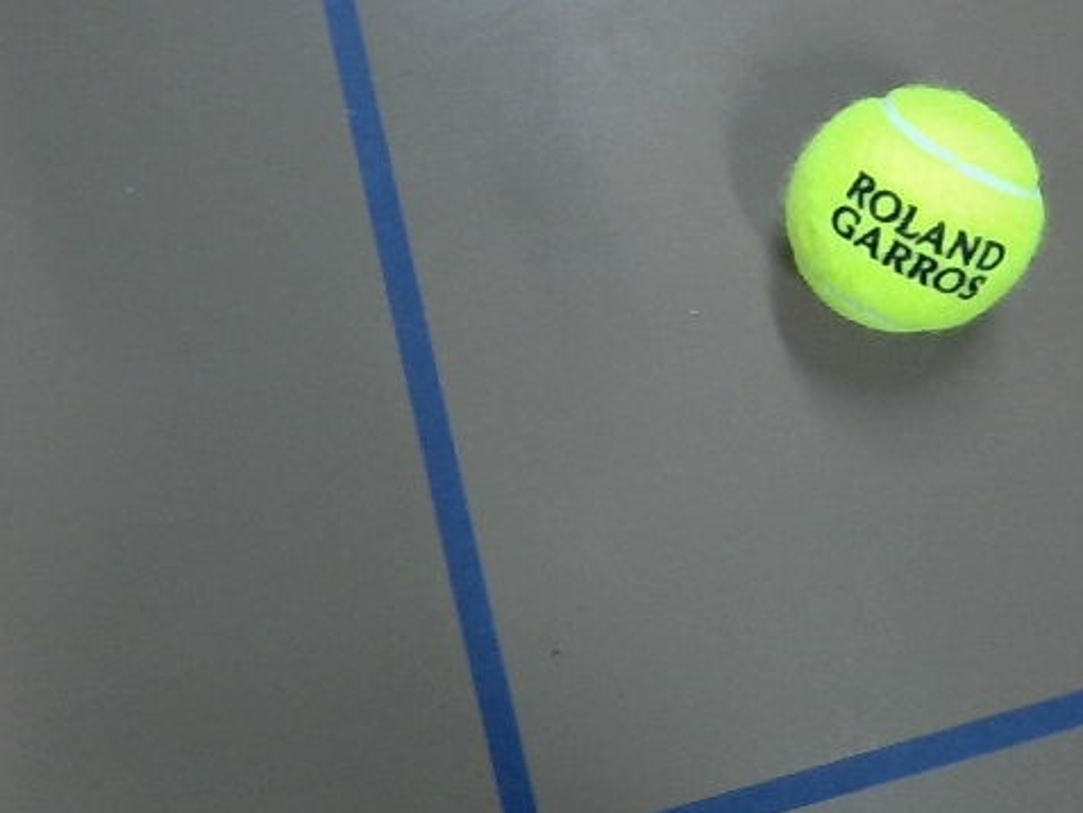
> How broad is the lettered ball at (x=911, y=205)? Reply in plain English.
The width of the lettered ball at (x=911, y=205) is 2.6 inches.
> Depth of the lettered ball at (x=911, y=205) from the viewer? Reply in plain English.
The camera is separated from the lettered ball at (x=911, y=205) by 10.5 inches.
